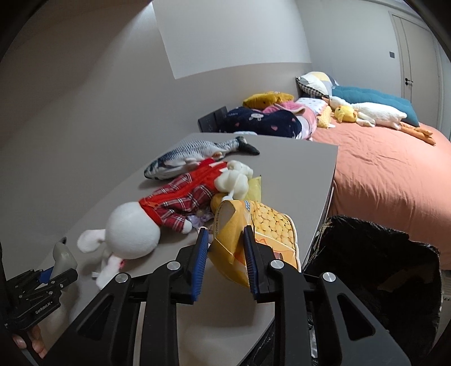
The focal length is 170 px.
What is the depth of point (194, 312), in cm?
15.1
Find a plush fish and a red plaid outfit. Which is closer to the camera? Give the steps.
Plush fish: at (182, 159), depth ≈ 35.1 cm
Red plaid outfit: at (191, 191), depth ≈ 26.8 cm
Depths: 26.8 < 35.1
Closer: red plaid outfit
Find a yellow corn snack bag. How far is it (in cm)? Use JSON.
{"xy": [274, 230], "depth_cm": 14.7}
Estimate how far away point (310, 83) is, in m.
1.333
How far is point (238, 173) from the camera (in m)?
0.238
